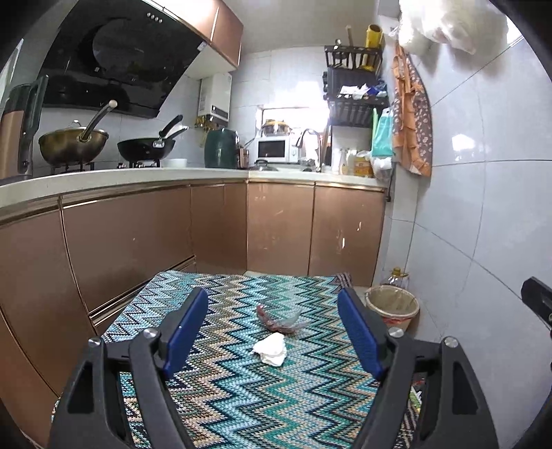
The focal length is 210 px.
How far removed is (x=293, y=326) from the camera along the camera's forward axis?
392mm

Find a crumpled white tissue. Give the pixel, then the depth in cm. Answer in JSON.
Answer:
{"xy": [271, 349], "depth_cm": 33.3}

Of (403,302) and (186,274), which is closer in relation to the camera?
(186,274)

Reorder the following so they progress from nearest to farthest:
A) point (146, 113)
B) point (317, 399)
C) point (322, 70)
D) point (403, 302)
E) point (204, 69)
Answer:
point (317, 399) < point (403, 302) < point (146, 113) < point (204, 69) < point (322, 70)

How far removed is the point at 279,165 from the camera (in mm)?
1801

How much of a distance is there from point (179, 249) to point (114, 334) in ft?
1.686

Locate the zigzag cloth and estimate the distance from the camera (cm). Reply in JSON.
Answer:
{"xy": [242, 390], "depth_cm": 25.4}

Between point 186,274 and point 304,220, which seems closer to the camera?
point 186,274

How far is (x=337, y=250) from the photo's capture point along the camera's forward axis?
1321mm

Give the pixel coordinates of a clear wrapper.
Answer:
(278,326)

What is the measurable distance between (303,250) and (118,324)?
1.180m

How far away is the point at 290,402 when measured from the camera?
23.5 cm

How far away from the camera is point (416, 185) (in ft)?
3.034

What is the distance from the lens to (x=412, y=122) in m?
0.772

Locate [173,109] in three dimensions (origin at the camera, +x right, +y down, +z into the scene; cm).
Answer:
(-74.1, -91.1, 125.3)

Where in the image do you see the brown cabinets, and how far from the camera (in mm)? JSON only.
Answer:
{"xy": [279, 228], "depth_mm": 1396}

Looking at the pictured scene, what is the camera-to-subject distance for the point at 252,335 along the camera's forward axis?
38.8cm

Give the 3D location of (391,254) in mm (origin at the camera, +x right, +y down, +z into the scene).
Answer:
(665, 123, 1059)

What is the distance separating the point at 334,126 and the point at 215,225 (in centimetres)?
134.6

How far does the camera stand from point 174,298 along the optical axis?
1.589ft

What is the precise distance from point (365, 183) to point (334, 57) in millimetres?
931
